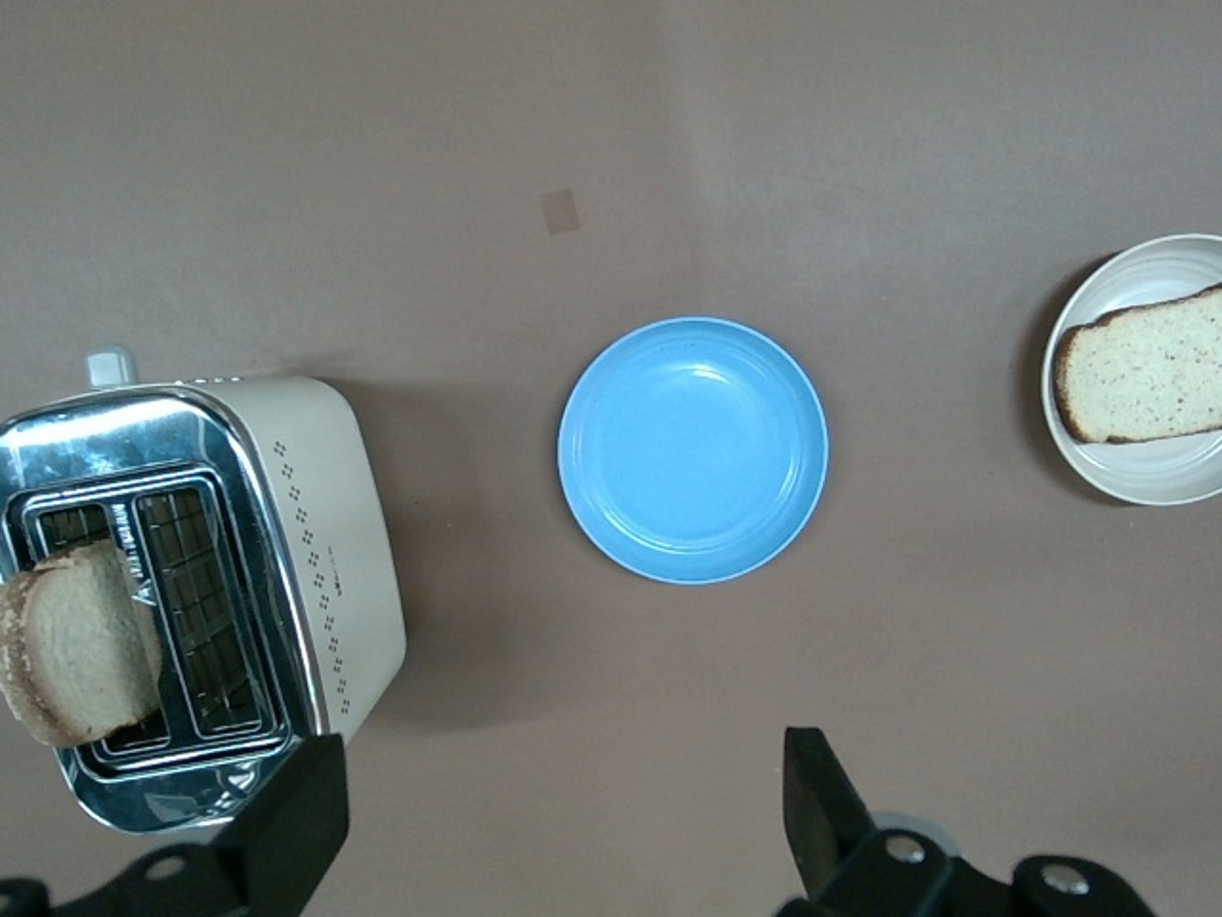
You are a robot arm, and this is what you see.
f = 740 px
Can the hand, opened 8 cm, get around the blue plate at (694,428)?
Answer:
no
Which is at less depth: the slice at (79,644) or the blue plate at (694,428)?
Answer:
Going with the slice.
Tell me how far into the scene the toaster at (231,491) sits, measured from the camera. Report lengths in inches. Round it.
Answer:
It's 15 in away.
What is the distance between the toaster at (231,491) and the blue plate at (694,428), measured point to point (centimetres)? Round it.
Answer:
I get 31 cm.
